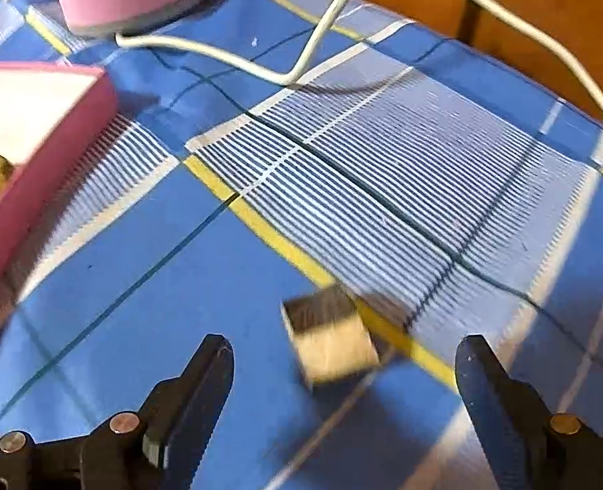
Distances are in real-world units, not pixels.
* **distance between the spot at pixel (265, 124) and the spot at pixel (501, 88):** 15.7 cm
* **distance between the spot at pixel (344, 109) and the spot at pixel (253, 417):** 16.5 cm
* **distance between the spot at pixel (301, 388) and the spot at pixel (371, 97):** 16.5 cm
